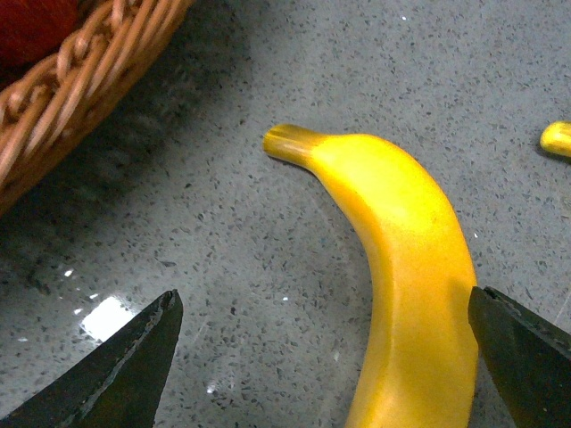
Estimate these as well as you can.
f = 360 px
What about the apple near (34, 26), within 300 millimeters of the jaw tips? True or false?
True
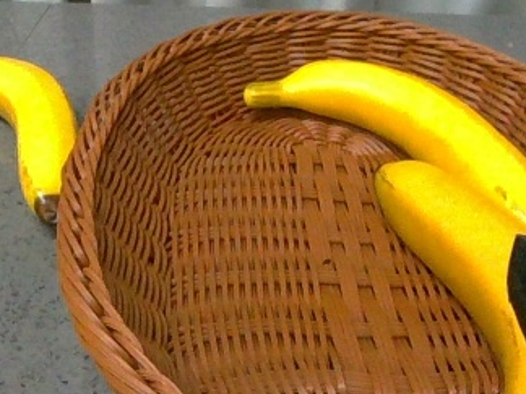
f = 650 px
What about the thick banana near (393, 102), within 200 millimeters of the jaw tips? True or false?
False
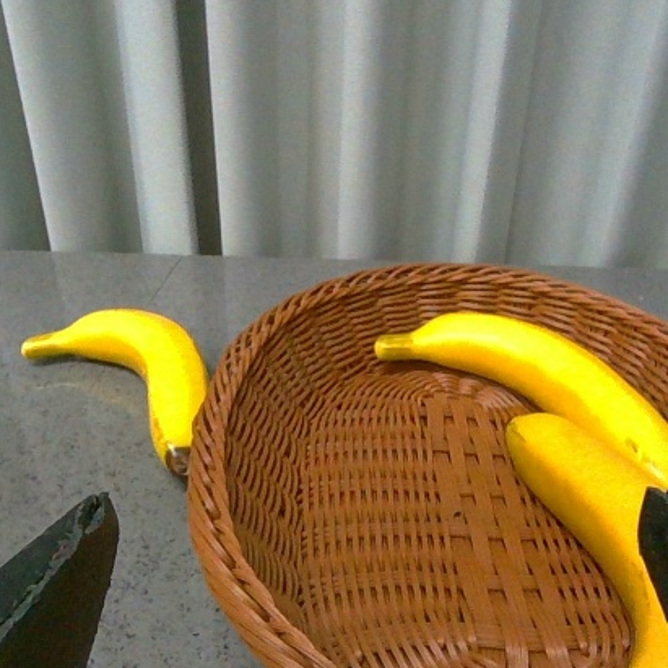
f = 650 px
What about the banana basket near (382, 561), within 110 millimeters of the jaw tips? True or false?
False
